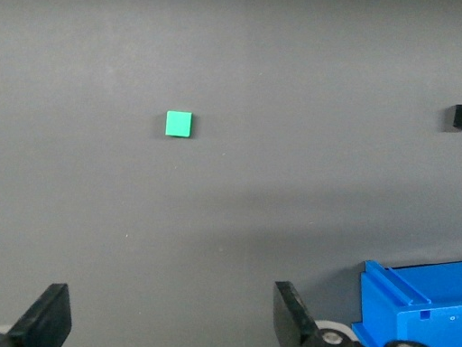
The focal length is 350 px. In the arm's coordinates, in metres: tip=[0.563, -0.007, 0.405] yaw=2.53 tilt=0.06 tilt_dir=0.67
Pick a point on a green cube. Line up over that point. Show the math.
Green cube: at (179, 124)
Going straight down, the gripper lands at: (193, 174)
Error right in the picture ≈ -0.018 m
Error up in the picture ≈ 0.081 m
Picture right, in the arm's axes = (cos(yaw), sin(yaw)) = (cos(2.53), sin(2.53)) = (-0.819, 0.574)
Picture up, in the arm's axes = (-sin(yaw), cos(yaw)) = (-0.574, -0.819)
Move = error right · picture right + error up · picture up = -0.018 · (-0.819, 0.574) + 0.081 · (-0.574, -0.819) = (-0.032, -0.077) m
Target = tip + move = (0.563, -0.007) + (-0.032, -0.077) = (0.531, -0.084) m
Distance to move = √((-0.032)² + (-0.077)²) = 0.083 m
Already lined up (within 0.02 m)? 0.083 ≥ 0.02, so no
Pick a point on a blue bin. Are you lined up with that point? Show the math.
Blue bin: at (422, 315)
Going straight down, the gripper lands at: (193, 174)
Error right in the picture ≈ 0.299 m
Error up in the picture ≈ -0.170 m
Picture right, in the arm's axes = (cos(yaw), sin(yaw)) = (cos(2.53), sin(2.53)) = (-0.819, 0.574)
Picture up, in the arm's axes = (-sin(yaw), cos(yaw)) = (-0.574, -0.819)
Move = error right · picture right + error up · picture up = 0.299 · (-0.819, 0.574) + (-0.170) · (-0.574, -0.819) = (-0.147, 0.311) m
Target = tip + move = (0.563, -0.007) + (-0.147, 0.311) = (0.416, 0.304) m
Distance to move = √((-0.147)² + 0.311²) = 0.344 m
Lined up (within 0.02 m)? 0.344 ≥ 0.02, so no
